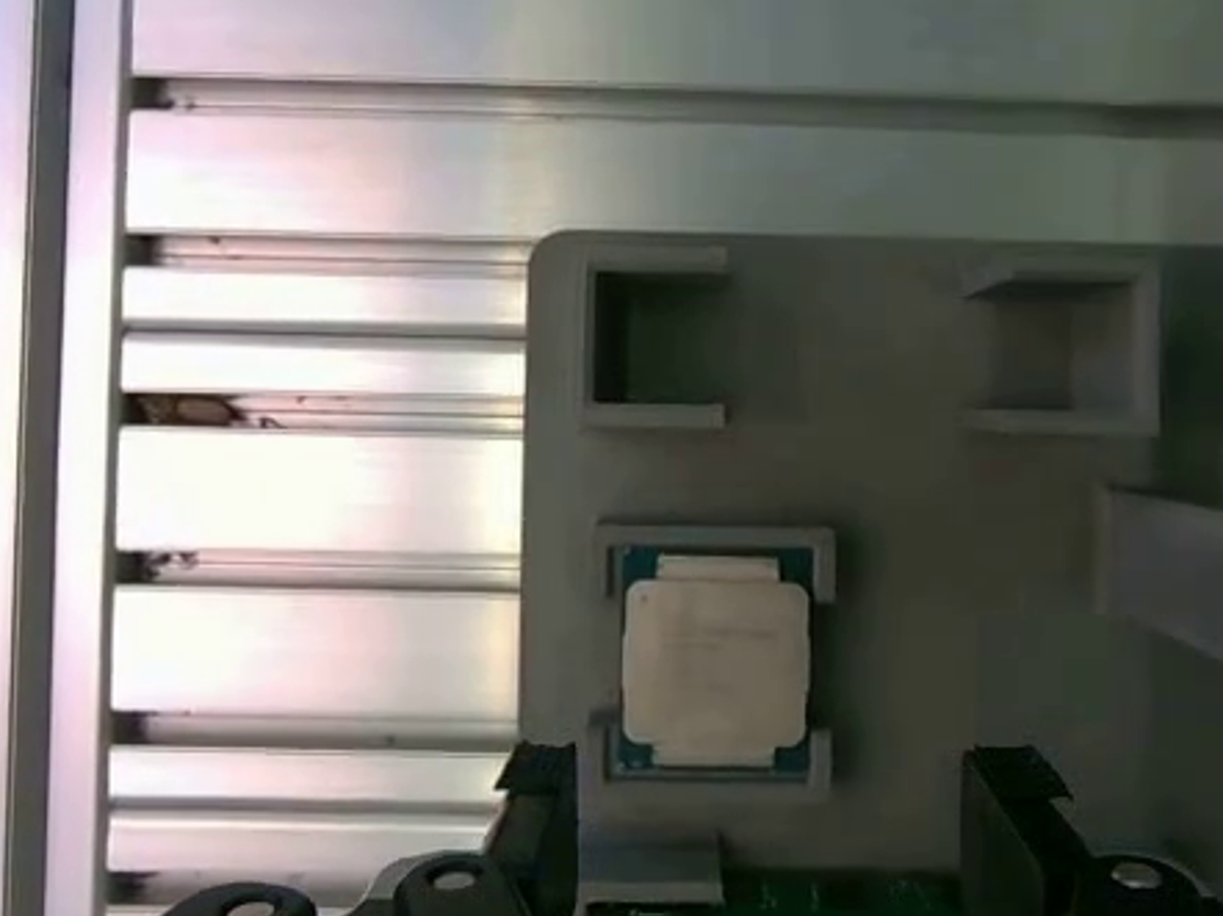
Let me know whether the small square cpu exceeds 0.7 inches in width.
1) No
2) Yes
2)
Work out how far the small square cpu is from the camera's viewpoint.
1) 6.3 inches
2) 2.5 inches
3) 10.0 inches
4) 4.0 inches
3)
